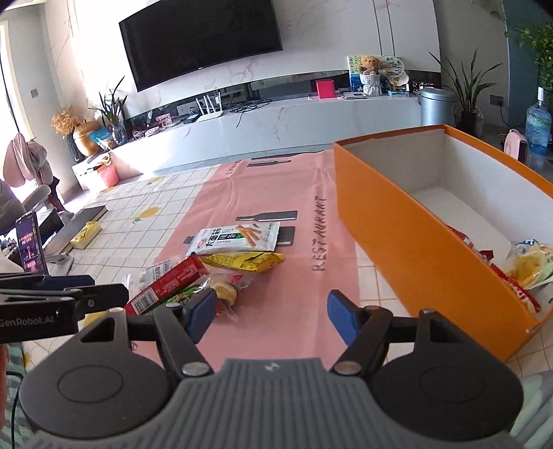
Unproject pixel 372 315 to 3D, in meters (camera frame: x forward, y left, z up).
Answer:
(0.090, -0.038, -0.031)

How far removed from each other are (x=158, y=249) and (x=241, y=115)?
151.2 centimetres

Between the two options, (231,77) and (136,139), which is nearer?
(231,77)

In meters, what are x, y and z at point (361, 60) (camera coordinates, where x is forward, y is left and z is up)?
(1.473, -0.625, 1.227)

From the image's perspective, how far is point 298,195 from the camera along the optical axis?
0.448 metres

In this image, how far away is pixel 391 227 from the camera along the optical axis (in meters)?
0.232

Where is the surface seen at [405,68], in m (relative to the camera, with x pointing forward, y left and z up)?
(1.454, -0.980, 1.223)

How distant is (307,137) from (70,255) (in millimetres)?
1601

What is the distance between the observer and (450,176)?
0.360 m

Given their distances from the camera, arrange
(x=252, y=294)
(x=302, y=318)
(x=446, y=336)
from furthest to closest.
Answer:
(x=252, y=294) > (x=302, y=318) > (x=446, y=336)

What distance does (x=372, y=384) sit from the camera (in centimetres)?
4.9

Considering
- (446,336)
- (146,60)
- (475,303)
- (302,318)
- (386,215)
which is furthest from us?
(146,60)

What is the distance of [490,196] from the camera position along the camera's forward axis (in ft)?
0.930

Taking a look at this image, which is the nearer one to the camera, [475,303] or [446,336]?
[446,336]

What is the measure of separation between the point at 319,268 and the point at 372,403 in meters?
0.267

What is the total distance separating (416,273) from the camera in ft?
0.672

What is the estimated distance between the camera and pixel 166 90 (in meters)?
1.796

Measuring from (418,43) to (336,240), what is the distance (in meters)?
1.966

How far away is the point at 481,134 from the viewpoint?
4.855ft

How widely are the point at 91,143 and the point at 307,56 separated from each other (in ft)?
6.734

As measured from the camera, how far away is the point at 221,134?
1.762m

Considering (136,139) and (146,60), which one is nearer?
(146,60)

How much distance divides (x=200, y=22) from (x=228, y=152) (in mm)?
1059
